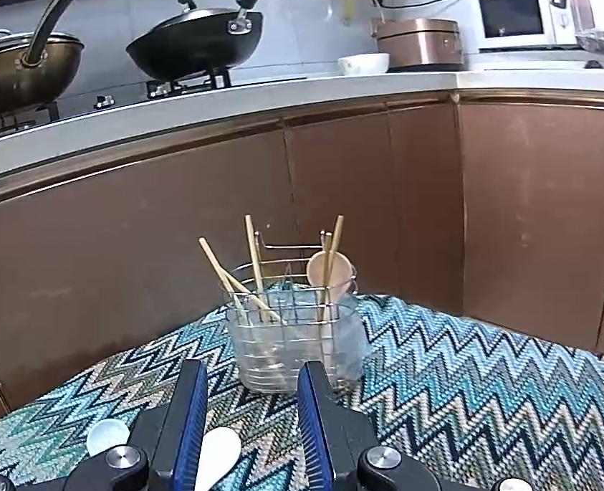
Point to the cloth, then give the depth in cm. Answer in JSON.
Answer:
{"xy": [456, 403], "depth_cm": 42.5}

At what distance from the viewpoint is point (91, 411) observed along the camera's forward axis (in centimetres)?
46.2

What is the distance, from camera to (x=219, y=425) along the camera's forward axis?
0.44 meters

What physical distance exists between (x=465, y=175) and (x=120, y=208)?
3.022 ft

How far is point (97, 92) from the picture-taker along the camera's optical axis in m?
1.03

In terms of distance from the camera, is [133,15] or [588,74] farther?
[133,15]

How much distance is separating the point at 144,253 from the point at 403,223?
613 millimetres

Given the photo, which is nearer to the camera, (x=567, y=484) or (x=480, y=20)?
(x=567, y=484)

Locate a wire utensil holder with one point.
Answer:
(289, 337)

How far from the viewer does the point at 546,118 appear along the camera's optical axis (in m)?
0.92

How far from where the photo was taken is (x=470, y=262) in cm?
123.2

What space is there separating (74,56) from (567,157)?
108.8cm

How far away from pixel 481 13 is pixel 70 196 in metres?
1.56

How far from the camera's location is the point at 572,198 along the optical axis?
36.61 inches

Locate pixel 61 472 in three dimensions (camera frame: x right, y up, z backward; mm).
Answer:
(-243, -236, -363)

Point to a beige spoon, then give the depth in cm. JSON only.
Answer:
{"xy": [317, 268], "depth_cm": 47.4}

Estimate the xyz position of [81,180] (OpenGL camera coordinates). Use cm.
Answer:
(-29.1, 8.9, -53.3)

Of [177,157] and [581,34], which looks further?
[581,34]

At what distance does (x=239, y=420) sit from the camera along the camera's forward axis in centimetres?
44.4

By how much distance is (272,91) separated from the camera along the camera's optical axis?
70.3cm
